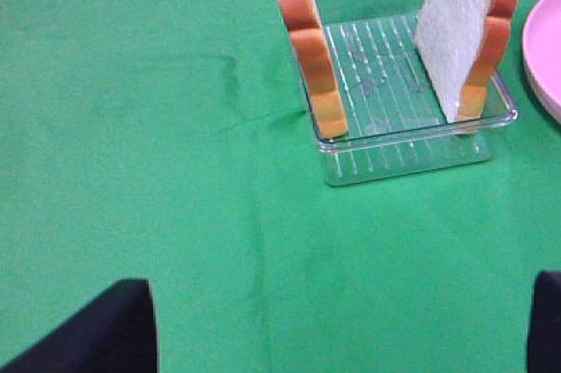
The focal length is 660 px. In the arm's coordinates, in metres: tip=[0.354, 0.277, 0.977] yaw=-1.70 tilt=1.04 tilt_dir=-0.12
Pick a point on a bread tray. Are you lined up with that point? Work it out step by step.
Bread tray: at (400, 133)
Where the gripper would land if lowered vertically: below the image
Gap right in the image ≈ 0.040 m
Gap up in the image ≈ 0.215 m
Image right, in the arm's axes = (cos(yaw), sin(yaw)) = (cos(-1.70), sin(-1.70)) = (-0.129, -0.992)
Image up, in the arm's axes = (-sin(yaw), cos(yaw)) = (0.992, -0.129)
Move = gap right * image right + gap up * image up = 0.040 * (-0.129, -0.992) + 0.215 * (0.992, -0.129) = (0.208, -0.067) m
Goal = tip + move = (0.354, 0.277) + (0.208, -0.067) = (0.562, 0.210) m
Length of the move = sqrt(0.208^2 + (-0.067)^2) = 0.219 m
Lined up (within 0.02 m)? 0.219 >= 0.02, so no
